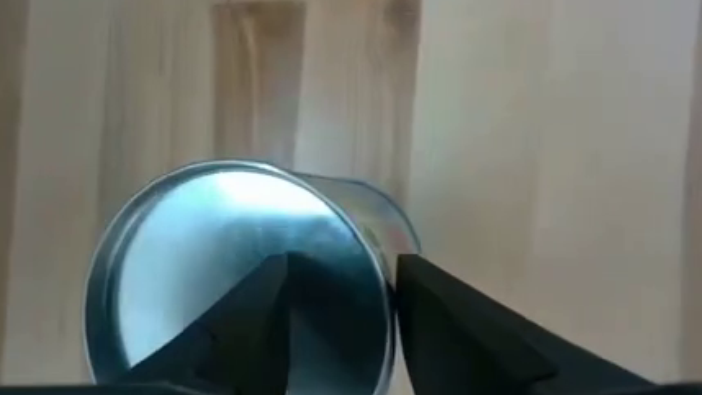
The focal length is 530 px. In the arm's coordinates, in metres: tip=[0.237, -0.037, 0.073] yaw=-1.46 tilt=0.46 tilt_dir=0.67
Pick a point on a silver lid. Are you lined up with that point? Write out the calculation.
Silver lid: pixel (228, 213)
Where the gripper would land: (342, 279)
Offset right in the image ≈ -0.022 m
Offset up in the image ≈ 0.013 m
Image right, in the arm's axes = (cos(yaw), sin(yaw)) = (cos(-1.46), sin(-1.46)) = (0.111, -0.994)
Image up, in the arm's axes = (-sin(yaw), cos(yaw)) = (0.994, 0.111)
Move = offset right × image right + offset up × image up = -0.022 × (0.111, -0.994) + 0.013 × (0.994, 0.111) = (0.010, 0.023) m
Goal = tip + move = (0.237, -0.037) + (0.010, 0.023) = (0.247, -0.014) m
Distance to move = √(0.010² + 0.023²) = 0.025 m
Lined up (within 0.02 m)? 0.025 ≥ 0.02, so no
